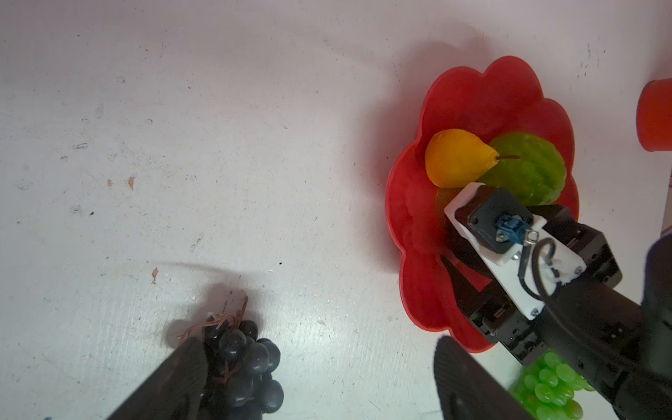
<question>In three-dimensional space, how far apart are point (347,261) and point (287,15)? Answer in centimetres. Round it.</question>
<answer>about 20 centimetres</answer>
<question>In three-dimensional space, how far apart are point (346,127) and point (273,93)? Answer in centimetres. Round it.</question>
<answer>about 7 centimetres</answer>
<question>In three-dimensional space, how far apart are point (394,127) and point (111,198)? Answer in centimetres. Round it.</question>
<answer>about 24 centimetres</answer>
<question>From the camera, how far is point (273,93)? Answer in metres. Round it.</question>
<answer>about 0.23 metres</answer>
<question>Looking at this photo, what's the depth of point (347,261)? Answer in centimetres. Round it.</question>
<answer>about 28 centimetres</answer>
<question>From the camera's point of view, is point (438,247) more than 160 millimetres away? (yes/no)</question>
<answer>yes</answer>
